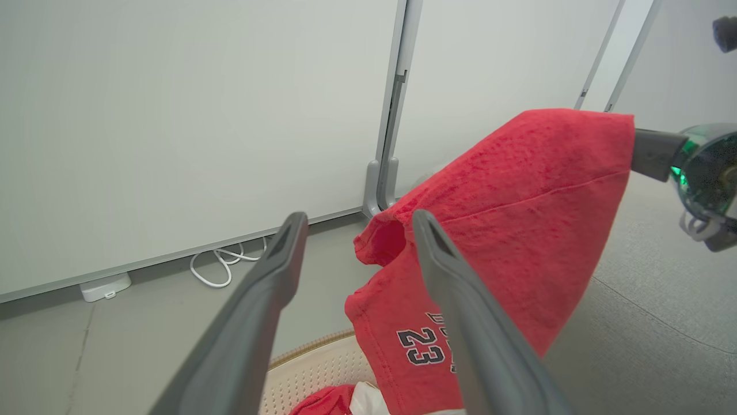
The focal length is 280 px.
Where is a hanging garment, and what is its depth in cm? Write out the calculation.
Position in the image: (506, 230)
Opposite edges: (443, 168), (559, 332)
Apparent size = sqrt((559 - 443)^2 + (332 - 168)^2) = 201 px
Actual size ≈ 13.5 cm
Depth = focal length * actual size / apparent size = 280 * 13.5 / 201 = 18.8 cm
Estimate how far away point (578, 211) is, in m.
0.163
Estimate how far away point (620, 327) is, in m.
0.324
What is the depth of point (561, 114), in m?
0.165
